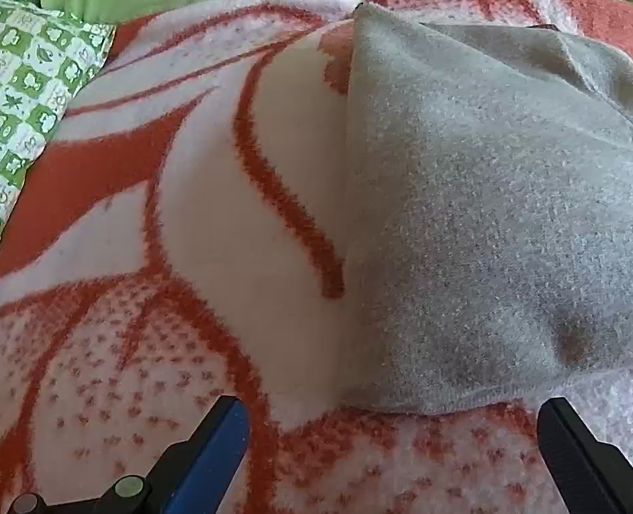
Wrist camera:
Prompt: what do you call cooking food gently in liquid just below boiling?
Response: simmering

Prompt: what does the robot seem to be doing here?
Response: handling or folding fabric

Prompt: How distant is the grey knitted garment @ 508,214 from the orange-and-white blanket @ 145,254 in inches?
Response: 8.6 inches

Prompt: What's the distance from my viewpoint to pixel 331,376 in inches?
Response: 7.3 inches

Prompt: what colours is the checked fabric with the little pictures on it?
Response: it's green and white.

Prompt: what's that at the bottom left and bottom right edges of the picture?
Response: those are the fingers of the gripper.

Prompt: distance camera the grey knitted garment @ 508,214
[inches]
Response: 5.9 inches

